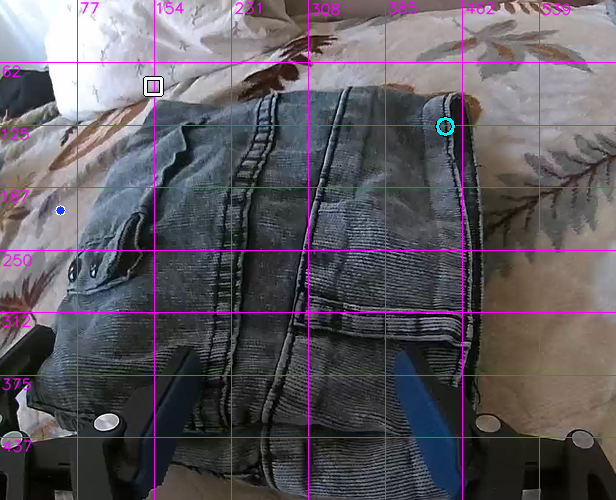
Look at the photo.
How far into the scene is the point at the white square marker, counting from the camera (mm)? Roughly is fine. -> 369 millimetres
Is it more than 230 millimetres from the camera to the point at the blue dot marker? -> yes
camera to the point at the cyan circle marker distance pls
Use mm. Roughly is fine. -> 158 millimetres
